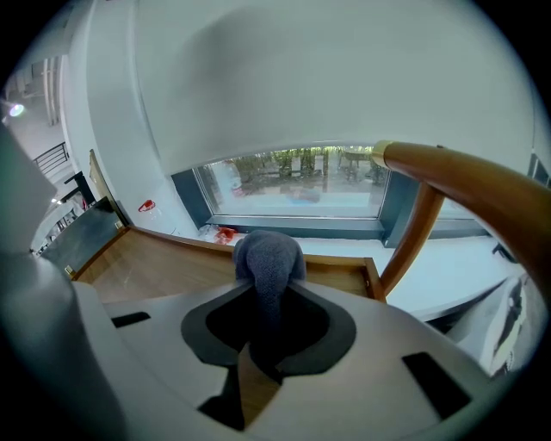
does the grey cloth @ (269,257) sit further than 6 centimetres away from the lens
Reply YES or NO.
YES
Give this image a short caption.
Gripper with grey fabric by a window
nearer the camera? the spot at pixel (180,227) or the spot at pixel (209,254)
The spot at pixel (209,254)
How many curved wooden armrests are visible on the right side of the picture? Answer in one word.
One
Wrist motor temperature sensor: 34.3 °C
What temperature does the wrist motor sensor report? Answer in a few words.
34.3 °C
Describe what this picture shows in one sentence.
A fisheye view from a gripper holding a dark grey fabric item above a wooden surface, with a partly shaded window behind it and a curved piece of wooden furniture on the right.
i need the depth for the spot at pixel (234,123)
Roughly is fine. Spell it out.
Twenty-seven centimetres
How do the spot at pixel (356,239) and the spot at pixel (258,286) compare, which is closer to the camera?
The spot at pixel (258,286)
